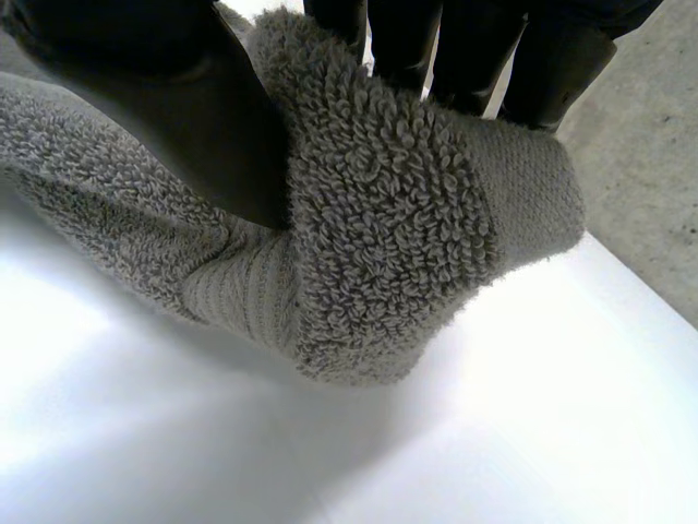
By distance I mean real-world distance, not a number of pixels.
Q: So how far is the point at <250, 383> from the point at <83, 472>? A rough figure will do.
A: 9 centimeters
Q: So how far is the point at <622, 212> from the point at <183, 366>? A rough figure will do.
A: 55 centimeters
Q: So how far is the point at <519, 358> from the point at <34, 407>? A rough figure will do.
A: 32 centimeters
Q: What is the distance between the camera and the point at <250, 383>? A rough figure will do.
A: 24 centimeters
